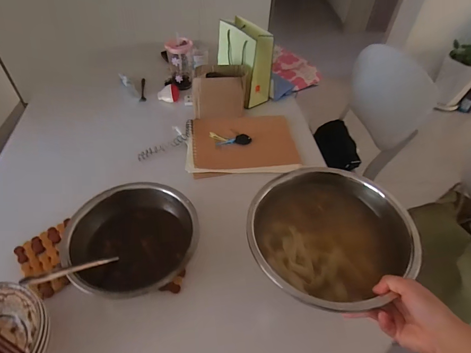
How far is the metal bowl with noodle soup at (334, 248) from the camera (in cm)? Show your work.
Edges: (247, 239), (420, 239)
True size ≈ 28.0 cm
Apparent size = 420 − 247 = 173 px
Focal length ≈ 310 px
Depth = focal length × true size ÷ apparent size = 310 × 28.0 ÷ 173 = 50.2 cm
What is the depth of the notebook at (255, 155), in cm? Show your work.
Edges: (186, 157), (299, 152)
True size ≈ 31.5 cm
Apparent size = √((299 − 186)² + (157 − 152)²) = 113 px
Depth = focal length × true size ÷ apparent size = 310 × 31.5 ÷ 113 = 86.4 cm
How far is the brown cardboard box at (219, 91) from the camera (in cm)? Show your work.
Edges: (191, 90), (246, 90)
True size ≈ 16.3 cm
Apparent size = 246 − 191 = 55 px
Depth = focal length × true size ÷ apparent size = 310 × 16.3 ÷ 55 = 91.9 cm
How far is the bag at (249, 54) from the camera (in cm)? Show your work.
Edges: (249, 21), (245, 108)
True size ≈ 27.7 cm
Apparent size = √((249 − 245)² + (108 − 21)²) = 87 px
Depth = focal length × true size ÷ apparent size = 310 × 27.7 ÷ 87 = 98.7 cm
